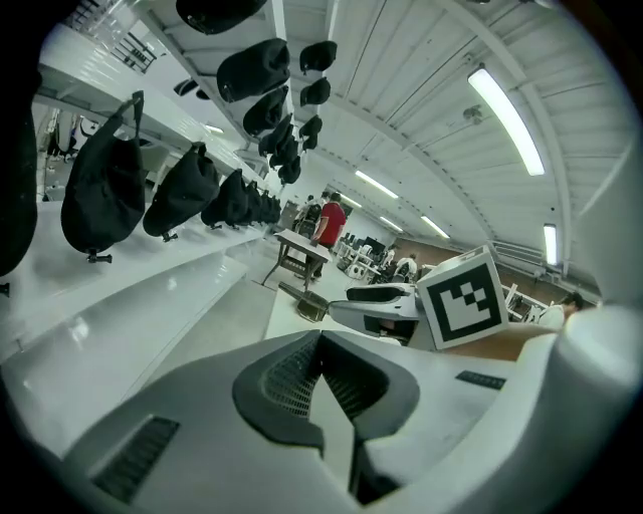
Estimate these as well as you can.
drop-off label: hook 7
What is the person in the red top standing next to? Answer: A small table
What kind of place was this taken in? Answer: It's a large indoor space, like a workshop or warehouse, with a white corrugated ceiling and tube lights.
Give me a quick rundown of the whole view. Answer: A fisheye view past a white and black gripper, with rows of black caps or pouches hanging from white rails on the left. A white block with a black and white square marker sits to the right. Further back there's a table, a person in a red top and some other people and equipment.
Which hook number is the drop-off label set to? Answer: The drop-off label is set to hook 7.
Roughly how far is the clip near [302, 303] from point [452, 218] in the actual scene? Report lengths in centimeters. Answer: 492cm
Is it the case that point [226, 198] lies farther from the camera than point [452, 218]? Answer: no
